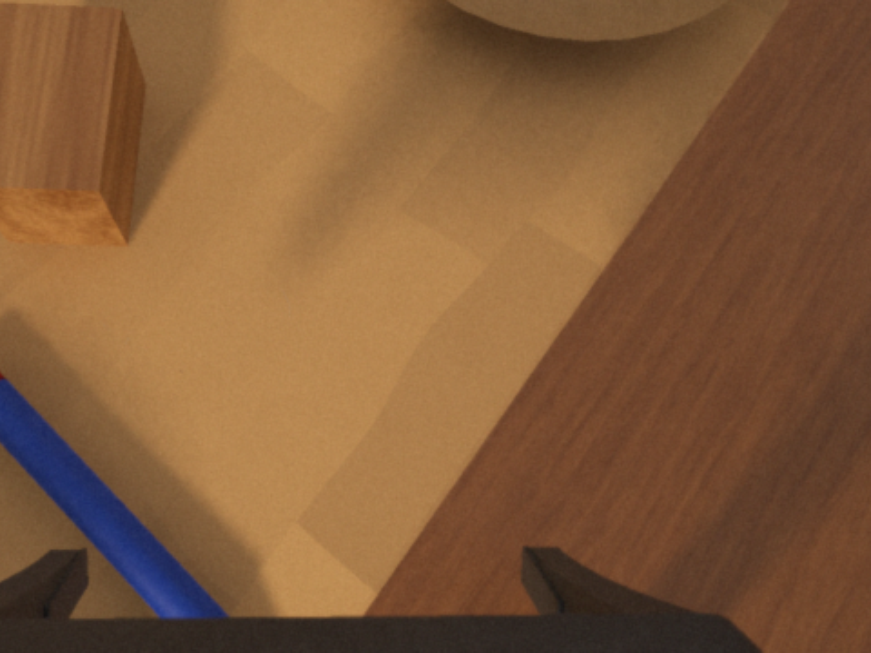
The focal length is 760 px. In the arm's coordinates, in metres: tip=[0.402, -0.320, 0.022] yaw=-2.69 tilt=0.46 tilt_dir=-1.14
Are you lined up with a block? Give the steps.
Block: pixel (57, 126)
Where the gripper would land: (304, 565)
Gap right in the picture: about -0.071 m
Gap up in the picture: about 0.119 m
Picture right, in the arm's axes = (cos(yaw), sin(yaw)) = (cos(-2.69), sin(-2.69)) = (-0.900, -0.436)
Picture up, in the arm's axes = (-sin(yaw), cos(yaw)) = (0.436, -0.900)
Move = gap right * picture right + gap up * picture up = -0.071 * (-0.900, -0.436) + 0.119 * (0.436, -0.900) = (0.116, -0.076) m
New position = tip + move = (0.402, -0.320) + (0.116, -0.076) = (0.518, -0.396) m
Distance to move = sqrt(0.116^2 + (-0.076)^2) = 0.139 m
Lined up (within 0.02 m)? 0.139 >= 0.02, so no
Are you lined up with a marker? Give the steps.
Marker: pixel (78, 490)
Where the gripper would land: (304, 565)
Gap right in the picture: about -0.062 m
Gap up in the picture: about 0.020 m
Picture right, in the arm's axes = (cos(yaw), sin(yaw)) = (cos(-2.69), sin(-2.69)) = (-0.900, -0.436)
Picture up, in the arm's axes = (-sin(yaw), cos(yaw)) = (0.436, -0.900)
Move = gap right * picture right + gap up * picture up = -0.062 * (-0.900, -0.436) + 0.020 * (0.436, -0.900) = (0.065, 0.009) m
New position = tip + move = (0.402, -0.320) + (0.065, 0.009) = (0.467, -0.311) m
Distance to move = sqrt(0.065^2 + 0.009^2) = 0.066 m
Lined up (within 0.02 m)? 0.066 >= 0.02, so no
